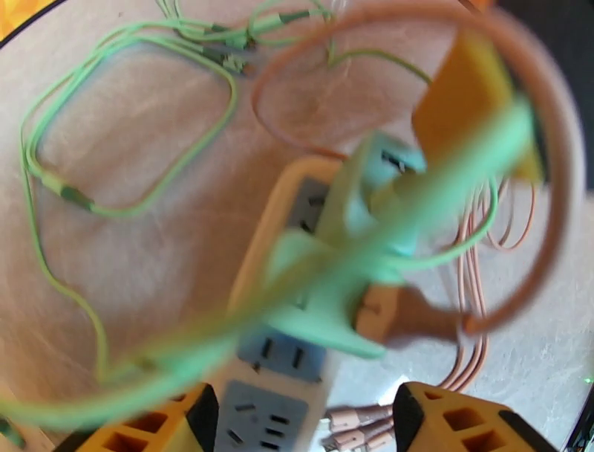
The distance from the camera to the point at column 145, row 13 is 17.6 centimetres.
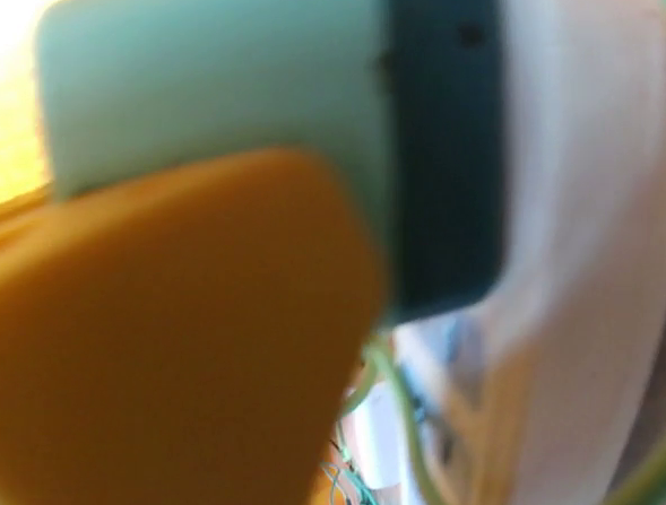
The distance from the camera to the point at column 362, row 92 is 3.9 centimetres.
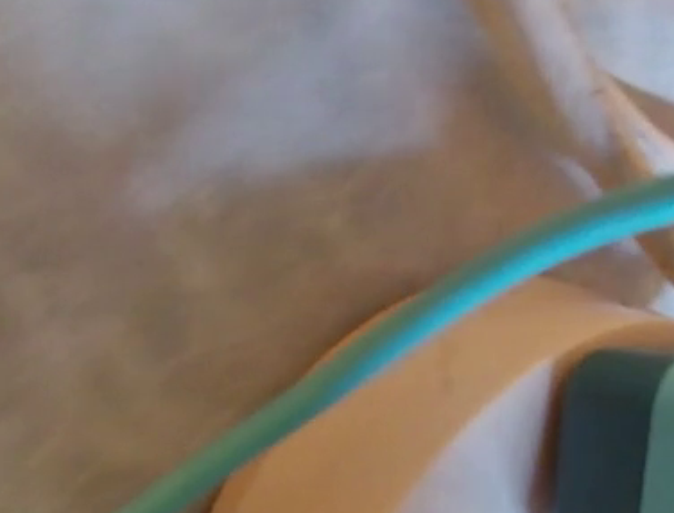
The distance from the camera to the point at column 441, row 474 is 7.3 centimetres.
